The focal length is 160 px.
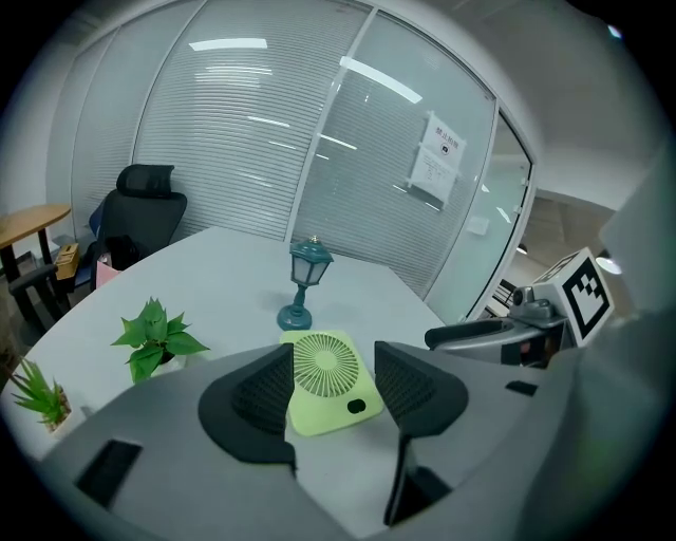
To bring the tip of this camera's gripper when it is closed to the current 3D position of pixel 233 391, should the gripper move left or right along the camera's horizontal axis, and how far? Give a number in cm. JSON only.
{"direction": "left", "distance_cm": 4.3}

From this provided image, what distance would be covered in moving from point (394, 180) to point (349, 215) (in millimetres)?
314

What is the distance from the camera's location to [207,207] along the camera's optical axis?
640mm

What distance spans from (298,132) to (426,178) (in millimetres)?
708

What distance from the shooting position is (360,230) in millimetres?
843

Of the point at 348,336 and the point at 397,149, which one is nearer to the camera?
the point at 348,336

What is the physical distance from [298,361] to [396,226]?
0.86 meters

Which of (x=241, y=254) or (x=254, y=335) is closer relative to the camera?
(x=254, y=335)

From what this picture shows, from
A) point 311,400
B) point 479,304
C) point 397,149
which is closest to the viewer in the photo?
point 311,400

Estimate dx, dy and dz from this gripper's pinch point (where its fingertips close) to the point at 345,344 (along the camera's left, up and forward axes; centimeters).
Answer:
(-1.1, -8.5, 15.5)

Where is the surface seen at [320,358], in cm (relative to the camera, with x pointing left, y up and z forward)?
(2.2, -13.9, 22.2)

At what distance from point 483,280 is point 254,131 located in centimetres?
231.5

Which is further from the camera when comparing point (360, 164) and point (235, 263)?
point (360, 164)

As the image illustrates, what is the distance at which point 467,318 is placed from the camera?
4.900 ft

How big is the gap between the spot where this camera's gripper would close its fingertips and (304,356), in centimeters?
14.5

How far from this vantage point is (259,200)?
0.68 meters

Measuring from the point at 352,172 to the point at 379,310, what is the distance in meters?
0.65

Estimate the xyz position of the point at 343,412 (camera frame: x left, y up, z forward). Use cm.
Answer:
(-1.1, -18.4, 15.9)

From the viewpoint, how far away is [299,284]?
288 mm

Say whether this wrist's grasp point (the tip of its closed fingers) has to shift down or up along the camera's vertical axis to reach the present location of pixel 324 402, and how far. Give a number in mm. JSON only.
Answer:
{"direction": "down", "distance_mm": 118}

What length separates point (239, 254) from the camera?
0.51 meters

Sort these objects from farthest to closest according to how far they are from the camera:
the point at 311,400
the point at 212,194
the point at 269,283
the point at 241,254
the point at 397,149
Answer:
the point at 397,149 > the point at 212,194 > the point at 241,254 > the point at 269,283 > the point at 311,400

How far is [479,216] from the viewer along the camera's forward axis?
1.47m

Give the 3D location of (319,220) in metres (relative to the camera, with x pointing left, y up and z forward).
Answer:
(0.079, 0.238, 0.784)

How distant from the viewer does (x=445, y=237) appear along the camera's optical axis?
37.75 inches

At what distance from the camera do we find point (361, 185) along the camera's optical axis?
746 millimetres

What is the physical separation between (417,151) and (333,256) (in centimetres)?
74.5
